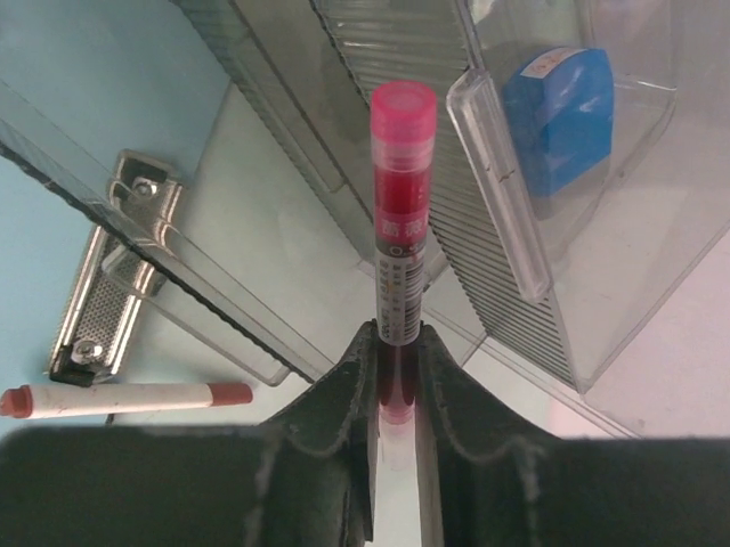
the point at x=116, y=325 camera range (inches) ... 8.5
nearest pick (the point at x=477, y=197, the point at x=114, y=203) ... point at x=477, y=197
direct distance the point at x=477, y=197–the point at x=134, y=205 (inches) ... 5.8
